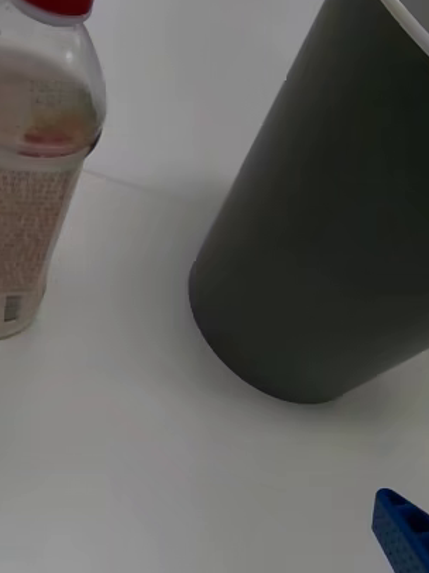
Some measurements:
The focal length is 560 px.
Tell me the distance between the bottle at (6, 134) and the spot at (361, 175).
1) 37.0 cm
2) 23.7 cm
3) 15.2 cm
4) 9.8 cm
3
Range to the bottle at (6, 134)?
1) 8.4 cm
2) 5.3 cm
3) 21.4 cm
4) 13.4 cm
3
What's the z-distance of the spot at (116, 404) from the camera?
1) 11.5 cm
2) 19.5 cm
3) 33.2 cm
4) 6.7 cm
3
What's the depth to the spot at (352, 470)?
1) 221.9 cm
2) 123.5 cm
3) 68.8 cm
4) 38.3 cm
4
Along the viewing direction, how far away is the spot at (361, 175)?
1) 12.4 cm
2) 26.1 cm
2
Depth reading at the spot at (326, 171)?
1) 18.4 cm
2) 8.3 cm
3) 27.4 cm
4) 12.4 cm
3
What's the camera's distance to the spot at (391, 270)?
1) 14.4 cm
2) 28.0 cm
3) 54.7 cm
2
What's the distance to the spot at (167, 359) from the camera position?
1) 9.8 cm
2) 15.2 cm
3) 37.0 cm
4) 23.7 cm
3
